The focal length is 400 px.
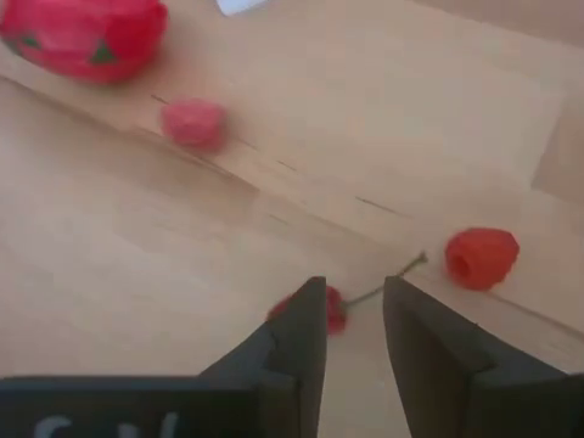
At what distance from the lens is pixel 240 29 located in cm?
19.6

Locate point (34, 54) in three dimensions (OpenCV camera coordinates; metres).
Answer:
(-0.108, -0.070, 0.175)

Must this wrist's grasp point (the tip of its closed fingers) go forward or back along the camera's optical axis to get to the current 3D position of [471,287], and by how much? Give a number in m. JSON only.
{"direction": "forward", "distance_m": 0.040}

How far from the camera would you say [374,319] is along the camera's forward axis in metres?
0.158

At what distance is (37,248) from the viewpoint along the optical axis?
19.5 cm

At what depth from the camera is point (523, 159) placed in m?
0.158

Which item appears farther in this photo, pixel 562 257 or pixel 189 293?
pixel 189 293

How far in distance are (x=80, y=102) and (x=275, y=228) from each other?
0.121 metres

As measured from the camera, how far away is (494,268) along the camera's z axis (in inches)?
5.48

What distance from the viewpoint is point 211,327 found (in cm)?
17.1

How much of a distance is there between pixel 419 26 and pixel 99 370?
21.0cm

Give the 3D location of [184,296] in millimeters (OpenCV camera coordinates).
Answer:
(-46, 34, 176)

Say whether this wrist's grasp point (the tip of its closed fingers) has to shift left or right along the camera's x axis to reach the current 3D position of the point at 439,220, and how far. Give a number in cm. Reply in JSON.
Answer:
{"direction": "right", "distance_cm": 4.2}

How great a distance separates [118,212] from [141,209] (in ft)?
0.038

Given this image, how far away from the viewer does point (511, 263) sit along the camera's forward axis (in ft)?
0.466

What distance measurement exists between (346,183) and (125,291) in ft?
0.358

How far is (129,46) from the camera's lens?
0.577 feet

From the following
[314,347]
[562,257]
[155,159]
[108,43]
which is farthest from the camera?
[155,159]

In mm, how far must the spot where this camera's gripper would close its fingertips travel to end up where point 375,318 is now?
57

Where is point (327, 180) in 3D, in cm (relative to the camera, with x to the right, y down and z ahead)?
(1.6, -1.7, 17.3)

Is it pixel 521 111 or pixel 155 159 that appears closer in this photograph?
pixel 521 111

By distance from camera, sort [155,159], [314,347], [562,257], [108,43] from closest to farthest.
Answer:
[314,347] → [562,257] → [108,43] → [155,159]

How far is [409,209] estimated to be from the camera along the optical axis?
164 mm

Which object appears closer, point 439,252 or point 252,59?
point 439,252

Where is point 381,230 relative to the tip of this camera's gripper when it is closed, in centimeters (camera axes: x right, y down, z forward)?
(1.9, -1.4, 5.6)

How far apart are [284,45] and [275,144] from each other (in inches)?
1.96

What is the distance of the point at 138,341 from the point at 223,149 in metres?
0.093
